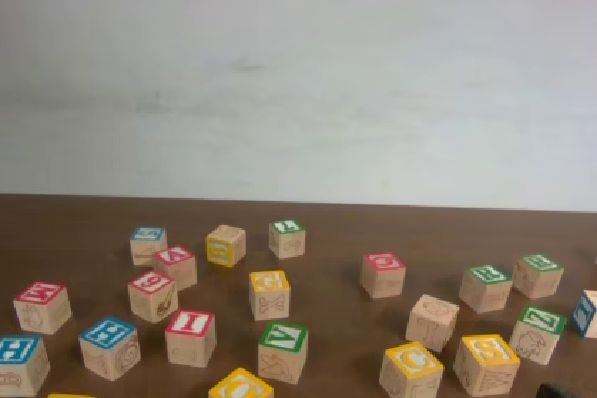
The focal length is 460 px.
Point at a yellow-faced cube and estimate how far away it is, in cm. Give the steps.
Pixel: (486, 365)
Edge pixels: (453, 367), (518, 362)
Apparent span = sqrt((518 - 453)**2 + (367 - 362)**2) = 65 px
Real span ~ 4.5 cm
Depth = focal length * real span / apparent span = 460 * 4.5 / 65 = 31.8 cm
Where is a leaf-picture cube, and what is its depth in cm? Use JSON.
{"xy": [17, 364], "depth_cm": 30.8}
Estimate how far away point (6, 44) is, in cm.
55.2
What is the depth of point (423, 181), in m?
0.619
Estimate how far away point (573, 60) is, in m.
0.538
